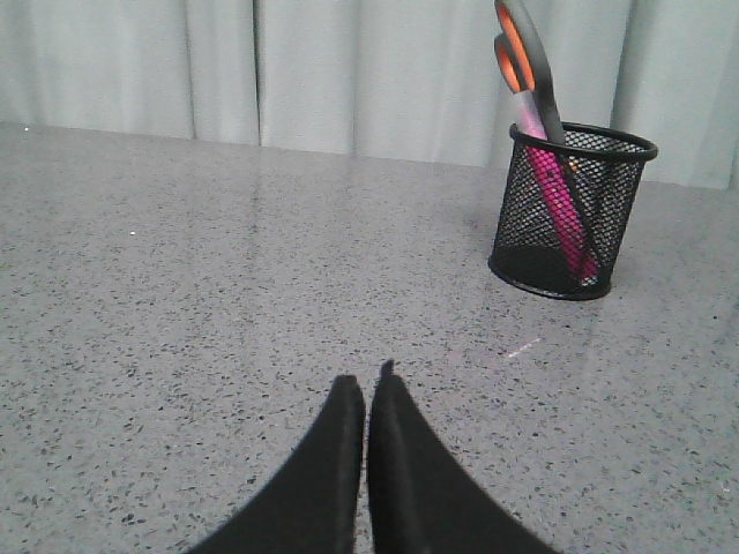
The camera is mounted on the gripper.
Am I right that the spot at <432, 523> is closer to the camera than the spot at <677, 384>, or not?
yes
How far off is the spot at <654, 317> from the spot at <454, 91>?
~35.1 cm
The spot at <454, 91> vs the spot at <661, 516>: how much deeper into the scene is the first?
~40.8 cm
How far away from the viewer does the spot at <440, 508> sit?
~7.0 cm
